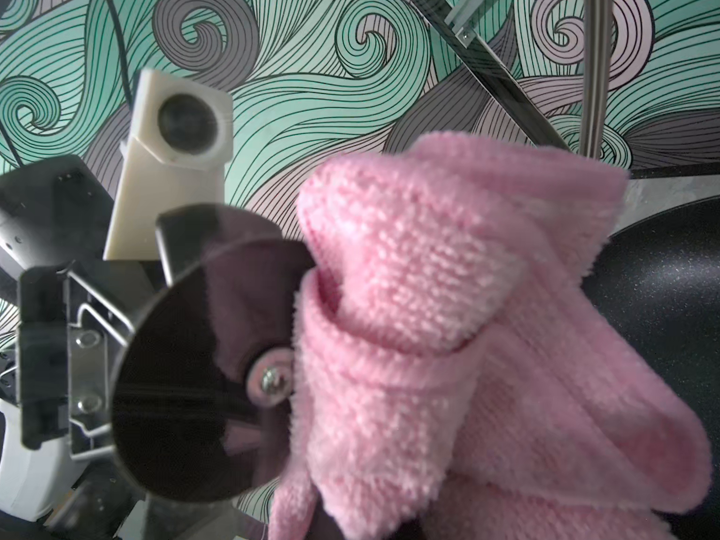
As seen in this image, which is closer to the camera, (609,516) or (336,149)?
(609,516)

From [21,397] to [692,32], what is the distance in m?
0.637

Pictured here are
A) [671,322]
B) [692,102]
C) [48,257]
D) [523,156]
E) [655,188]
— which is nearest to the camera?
[523,156]

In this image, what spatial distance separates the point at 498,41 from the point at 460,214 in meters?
0.670

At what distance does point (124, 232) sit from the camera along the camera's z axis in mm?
134

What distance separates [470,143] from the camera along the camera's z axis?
0.062m

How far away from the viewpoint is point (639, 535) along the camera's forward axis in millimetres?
69

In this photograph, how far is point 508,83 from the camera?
1.996 feet

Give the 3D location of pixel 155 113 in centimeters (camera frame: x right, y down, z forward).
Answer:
(-8.2, -5.8, 12.6)

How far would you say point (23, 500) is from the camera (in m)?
0.293

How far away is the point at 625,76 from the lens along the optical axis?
1.490 ft

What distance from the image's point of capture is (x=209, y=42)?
1.866ft

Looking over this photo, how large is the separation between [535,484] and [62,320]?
16.7 cm

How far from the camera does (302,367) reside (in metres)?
0.065

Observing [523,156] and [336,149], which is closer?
[523,156]

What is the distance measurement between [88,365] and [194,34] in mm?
651

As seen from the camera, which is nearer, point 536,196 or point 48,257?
point 536,196

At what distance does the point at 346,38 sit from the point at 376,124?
152 mm

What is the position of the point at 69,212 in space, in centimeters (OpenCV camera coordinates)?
(-15.8, -2.9, 17.1)

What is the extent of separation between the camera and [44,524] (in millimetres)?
306

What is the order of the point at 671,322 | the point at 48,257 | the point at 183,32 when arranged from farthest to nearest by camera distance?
the point at 183,32 → the point at 671,322 → the point at 48,257

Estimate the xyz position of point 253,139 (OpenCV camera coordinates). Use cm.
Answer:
(-20.2, -23.3, 60.4)

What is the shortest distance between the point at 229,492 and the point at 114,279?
0.084 metres
